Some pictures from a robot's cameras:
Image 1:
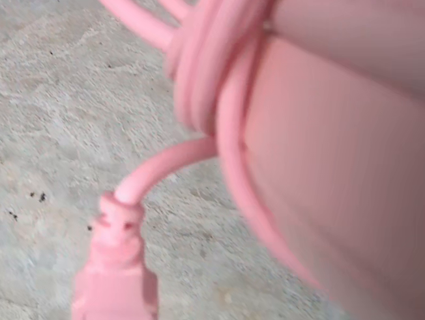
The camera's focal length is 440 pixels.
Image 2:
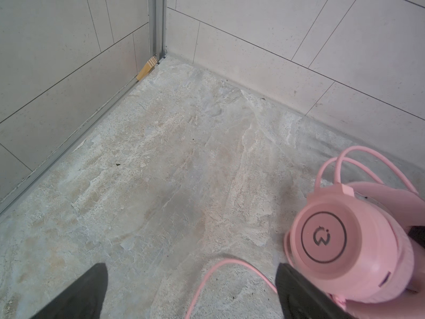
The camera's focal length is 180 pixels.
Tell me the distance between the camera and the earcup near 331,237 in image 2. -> 19.4 centimeters.
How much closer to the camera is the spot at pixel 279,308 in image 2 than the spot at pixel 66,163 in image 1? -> 13.6 centimeters.
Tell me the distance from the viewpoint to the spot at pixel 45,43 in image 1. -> 39.6 centimeters.
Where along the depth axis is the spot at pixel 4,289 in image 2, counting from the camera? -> 15.5 centimeters.
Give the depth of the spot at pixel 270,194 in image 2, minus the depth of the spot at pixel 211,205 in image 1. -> -6.8 centimeters.
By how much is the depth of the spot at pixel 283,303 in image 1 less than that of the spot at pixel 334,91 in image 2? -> 6.5 centimeters.
